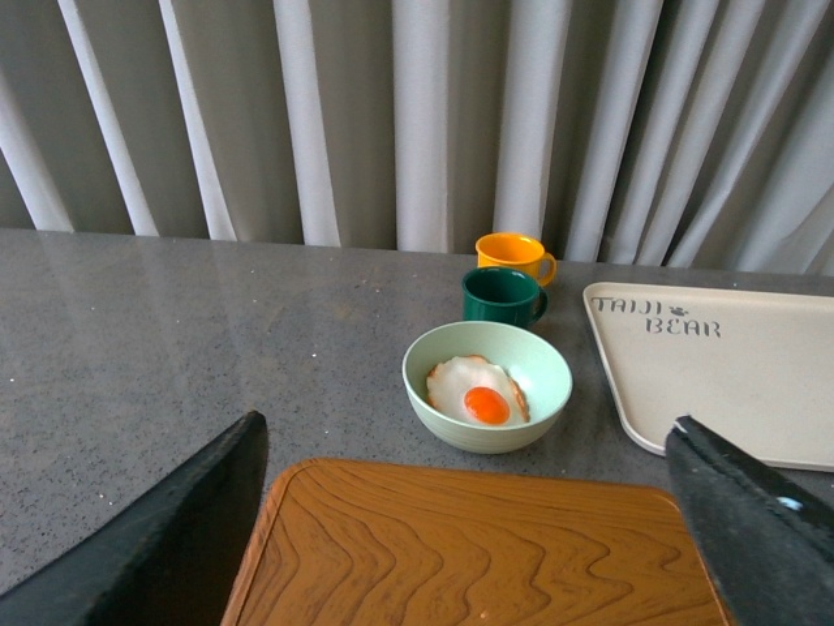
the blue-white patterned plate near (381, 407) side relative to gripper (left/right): blue-white patterned plate not visible
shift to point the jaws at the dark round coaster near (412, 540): no dark round coaster in this image
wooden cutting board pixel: (482, 549)
